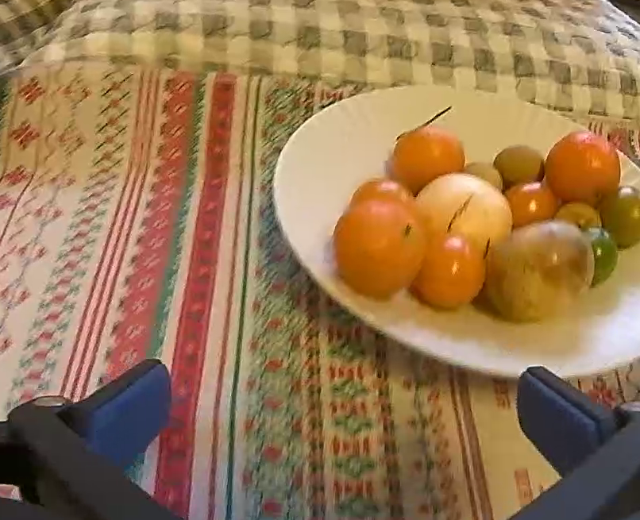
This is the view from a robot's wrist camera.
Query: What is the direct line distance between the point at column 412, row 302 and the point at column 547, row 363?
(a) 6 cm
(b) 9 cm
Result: (a) 6 cm
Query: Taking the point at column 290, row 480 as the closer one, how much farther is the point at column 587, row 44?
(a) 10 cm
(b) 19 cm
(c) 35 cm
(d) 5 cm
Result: (b) 19 cm
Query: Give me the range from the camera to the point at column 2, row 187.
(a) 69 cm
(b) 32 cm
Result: (b) 32 cm
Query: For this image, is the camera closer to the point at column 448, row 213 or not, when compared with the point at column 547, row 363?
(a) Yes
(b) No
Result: (b) No
